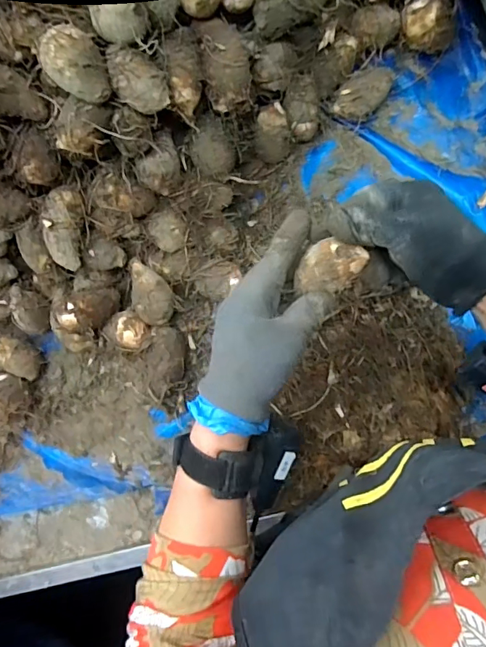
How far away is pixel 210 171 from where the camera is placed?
1.472 feet

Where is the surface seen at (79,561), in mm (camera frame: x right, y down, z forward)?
(-180, 263, 501)

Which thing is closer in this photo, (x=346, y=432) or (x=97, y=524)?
(x=346, y=432)

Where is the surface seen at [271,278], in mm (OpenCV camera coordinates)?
(20, -32, 323)

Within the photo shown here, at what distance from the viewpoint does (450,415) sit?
0.443 metres

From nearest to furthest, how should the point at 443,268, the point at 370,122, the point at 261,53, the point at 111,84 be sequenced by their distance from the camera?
the point at 443,268 → the point at 111,84 → the point at 261,53 → the point at 370,122

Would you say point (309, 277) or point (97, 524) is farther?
point (97, 524)

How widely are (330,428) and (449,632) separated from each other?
0.251m

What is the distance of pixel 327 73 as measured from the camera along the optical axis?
0.466 meters

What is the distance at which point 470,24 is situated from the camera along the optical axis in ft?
1.532

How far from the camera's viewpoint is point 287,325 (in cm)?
32.7

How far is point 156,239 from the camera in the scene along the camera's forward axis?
468 millimetres

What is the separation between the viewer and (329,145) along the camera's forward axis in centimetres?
49.5

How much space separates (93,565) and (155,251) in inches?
13.72

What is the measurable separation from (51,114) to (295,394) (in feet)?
1.095

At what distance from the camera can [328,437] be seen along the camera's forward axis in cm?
44.2

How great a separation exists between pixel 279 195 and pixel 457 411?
0.940ft

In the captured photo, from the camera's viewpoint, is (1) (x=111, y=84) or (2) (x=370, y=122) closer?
(1) (x=111, y=84)

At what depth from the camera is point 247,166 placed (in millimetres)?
491

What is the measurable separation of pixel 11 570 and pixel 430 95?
0.716 m

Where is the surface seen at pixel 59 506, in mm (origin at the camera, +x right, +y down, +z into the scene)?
(-214, 214, 531)

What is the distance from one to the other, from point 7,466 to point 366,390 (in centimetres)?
43.3

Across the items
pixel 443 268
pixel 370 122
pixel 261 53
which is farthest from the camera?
pixel 370 122
